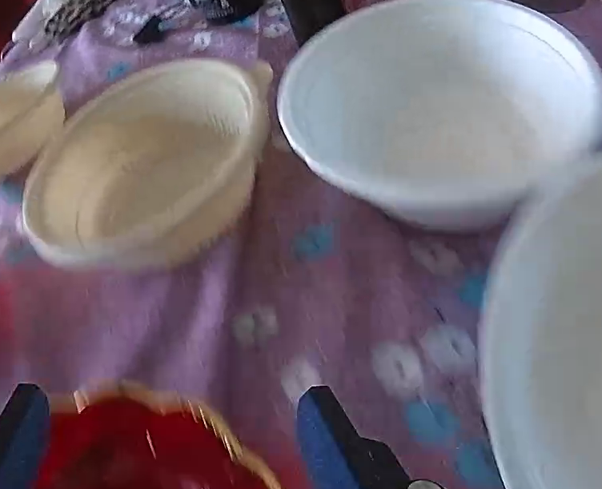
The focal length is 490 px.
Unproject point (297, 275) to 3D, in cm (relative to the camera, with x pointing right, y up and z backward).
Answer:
(-0.2, -1.4, -22.9)

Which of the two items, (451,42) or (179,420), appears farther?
(451,42)

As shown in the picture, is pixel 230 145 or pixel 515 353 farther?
pixel 230 145

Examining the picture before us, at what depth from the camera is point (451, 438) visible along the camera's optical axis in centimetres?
16.6

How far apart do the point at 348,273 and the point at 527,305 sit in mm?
94

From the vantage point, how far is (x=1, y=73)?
52.6 centimetres

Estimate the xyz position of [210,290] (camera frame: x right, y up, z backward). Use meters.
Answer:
(-0.044, -0.023, -0.235)

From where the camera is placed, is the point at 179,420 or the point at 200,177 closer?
the point at 179,420

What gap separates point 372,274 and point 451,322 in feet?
0.14

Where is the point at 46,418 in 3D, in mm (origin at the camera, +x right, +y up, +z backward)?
(-58, -41, -99)

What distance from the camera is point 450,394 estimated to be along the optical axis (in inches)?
6.94

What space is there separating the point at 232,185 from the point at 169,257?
0.05 metres

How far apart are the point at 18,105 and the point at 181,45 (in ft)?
0.55

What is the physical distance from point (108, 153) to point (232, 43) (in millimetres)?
151

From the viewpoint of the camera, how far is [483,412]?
169mm

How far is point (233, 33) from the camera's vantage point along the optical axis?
0.39 m

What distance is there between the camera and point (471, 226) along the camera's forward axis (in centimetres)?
20.2

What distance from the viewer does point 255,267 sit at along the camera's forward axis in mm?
237

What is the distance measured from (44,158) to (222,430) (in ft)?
0.68

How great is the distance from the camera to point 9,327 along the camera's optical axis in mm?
256

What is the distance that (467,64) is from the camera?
0.25 metres

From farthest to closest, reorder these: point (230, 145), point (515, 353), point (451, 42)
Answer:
1. point (230, 145)
2. point (451, 42)
3. point (515, 353)

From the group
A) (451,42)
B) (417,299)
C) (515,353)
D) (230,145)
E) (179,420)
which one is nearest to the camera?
(515,353)
